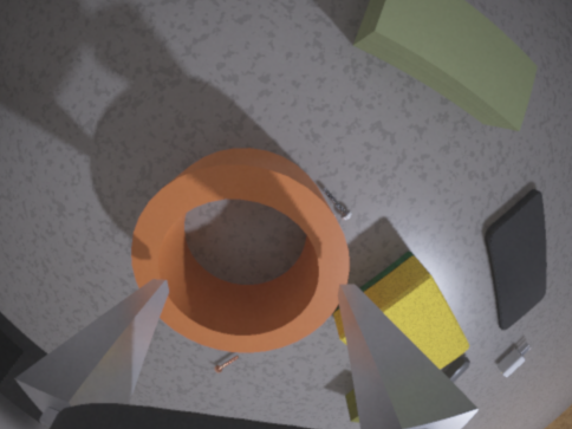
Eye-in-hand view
In the eye-in-hand camera, how far vertically is the bolt seen at column 338, row 206 from the gripper's approach line?
Up by 1.8 cm.
Is the pointing axis of your fingers within 3 cm of the roll of tape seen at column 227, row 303?
No.
What direction, left or right, puts the gripper in line with the plug seen at column 513, row 359?
Right.
Sideways, where's the phone compared to the fingertips?
Right by 21.6 cm.
Is the bolt seen at column 220, row 368 located on the left relative to the gripper in this image?
Yes.
